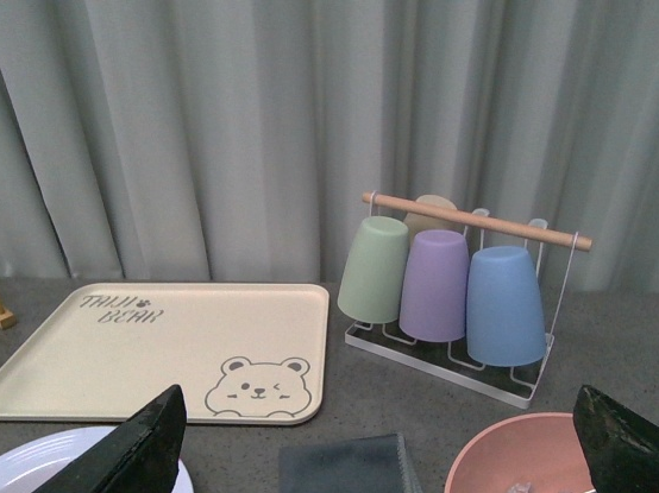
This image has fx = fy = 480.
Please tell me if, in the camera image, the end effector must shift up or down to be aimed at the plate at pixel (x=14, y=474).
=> In the wrist camera image, pointing straight at the plate at pixel (x=14, y=474) requires the gripper to move down.
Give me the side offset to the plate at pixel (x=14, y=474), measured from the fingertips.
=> Laterally, the plate at pixel (x=14, y=474) lies away from the gripper tips by 11.3 in left.
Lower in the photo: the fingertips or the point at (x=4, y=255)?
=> In the photo, the fingertips appear lower than the point at (x=4, y=255).
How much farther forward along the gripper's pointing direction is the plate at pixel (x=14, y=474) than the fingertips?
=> The remaining forward travel before the fingers are even with the plate at pixel (x=14, y=474) is 7.8 in.
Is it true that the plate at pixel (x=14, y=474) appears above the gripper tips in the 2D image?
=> No.
